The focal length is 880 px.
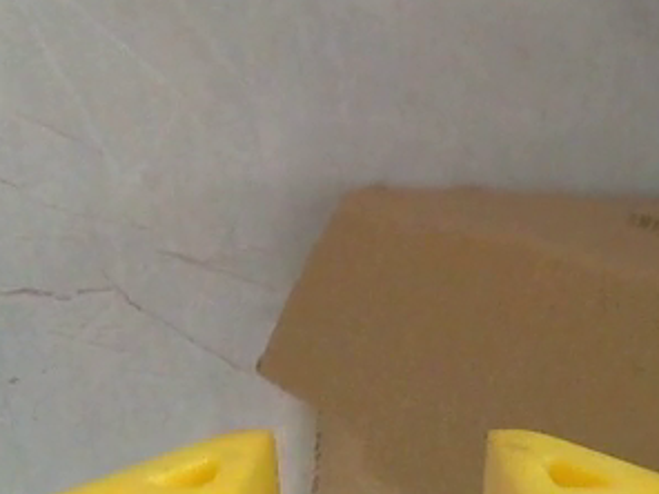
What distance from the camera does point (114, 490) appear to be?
0.08m

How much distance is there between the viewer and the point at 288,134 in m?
0.26

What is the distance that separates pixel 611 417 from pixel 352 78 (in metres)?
0.15

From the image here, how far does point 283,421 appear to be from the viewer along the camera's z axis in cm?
27.2

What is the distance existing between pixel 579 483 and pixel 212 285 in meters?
0.18

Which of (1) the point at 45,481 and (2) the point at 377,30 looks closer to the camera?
(1) the point at 45,481

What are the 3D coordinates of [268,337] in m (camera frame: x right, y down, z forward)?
(-0.018, 0.026, 0.266)

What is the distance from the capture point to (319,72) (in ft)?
0.88

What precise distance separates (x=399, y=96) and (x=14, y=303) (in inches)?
5.26

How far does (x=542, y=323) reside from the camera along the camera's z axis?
0.18 metres

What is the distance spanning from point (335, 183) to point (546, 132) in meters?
0.10

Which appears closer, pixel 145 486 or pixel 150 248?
pixel 145 486

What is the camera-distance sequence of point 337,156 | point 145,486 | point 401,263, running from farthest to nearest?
1. point 337,156
2. point 401,263
3. point 145,486

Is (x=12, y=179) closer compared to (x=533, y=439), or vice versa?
(x=533, y=439)

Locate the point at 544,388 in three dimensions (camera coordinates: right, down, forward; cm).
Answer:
(4.2, 2.7, 17.2)

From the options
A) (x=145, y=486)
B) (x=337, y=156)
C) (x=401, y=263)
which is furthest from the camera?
(x=337, y=156)

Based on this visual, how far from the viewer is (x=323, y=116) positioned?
0.27 m

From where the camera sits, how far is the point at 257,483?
0.08 meters

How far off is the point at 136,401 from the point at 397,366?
0.08 m

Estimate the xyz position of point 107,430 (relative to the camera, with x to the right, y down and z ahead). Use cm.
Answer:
(-5.8, 4.8, 24.2)

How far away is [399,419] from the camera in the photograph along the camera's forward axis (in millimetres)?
200

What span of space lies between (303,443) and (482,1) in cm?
16.1

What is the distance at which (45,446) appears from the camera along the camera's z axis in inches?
9.19
